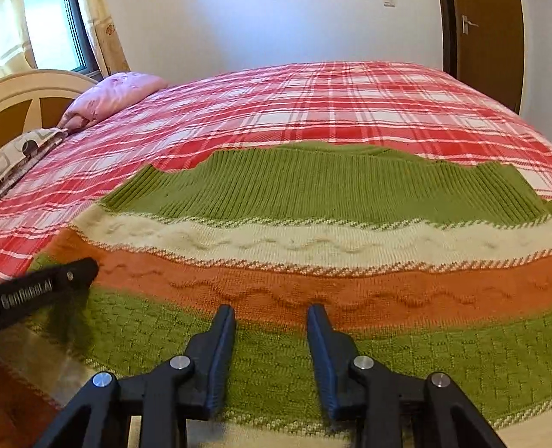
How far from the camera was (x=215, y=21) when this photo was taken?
1.588m

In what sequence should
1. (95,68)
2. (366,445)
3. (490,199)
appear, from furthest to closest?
(95,68)
(490,199)
(366,445)

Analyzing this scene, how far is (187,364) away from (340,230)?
0.107 m

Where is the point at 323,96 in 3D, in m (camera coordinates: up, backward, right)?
(0.243, -0.453, 0.091)

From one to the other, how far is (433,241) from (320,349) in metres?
0.091

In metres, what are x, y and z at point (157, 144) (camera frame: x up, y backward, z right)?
(0.140, -0.406, -0.200)

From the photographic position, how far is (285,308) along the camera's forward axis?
11.6 cm

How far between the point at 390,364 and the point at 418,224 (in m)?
0.085

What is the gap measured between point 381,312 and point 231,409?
2.97 inches

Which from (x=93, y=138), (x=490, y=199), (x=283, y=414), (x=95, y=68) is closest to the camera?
(x=283, y=414)

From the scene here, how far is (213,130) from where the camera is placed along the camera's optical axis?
0.365 meters

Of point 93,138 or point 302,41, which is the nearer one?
point 93,138

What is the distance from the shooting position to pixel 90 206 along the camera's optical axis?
19.3 cm

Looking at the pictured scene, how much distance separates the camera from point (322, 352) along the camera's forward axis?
0.267 feet

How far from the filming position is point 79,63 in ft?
4.003

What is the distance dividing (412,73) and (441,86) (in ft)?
0.550

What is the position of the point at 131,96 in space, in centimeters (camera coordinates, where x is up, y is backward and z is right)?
(64.7, -105.1, -70.0)

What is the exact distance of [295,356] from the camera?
9.8cm

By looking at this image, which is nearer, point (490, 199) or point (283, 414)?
point (283, 414)

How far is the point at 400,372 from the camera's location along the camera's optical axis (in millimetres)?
83

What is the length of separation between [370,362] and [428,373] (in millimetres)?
36

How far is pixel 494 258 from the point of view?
0.368 feet

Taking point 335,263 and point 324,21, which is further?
point 324,21
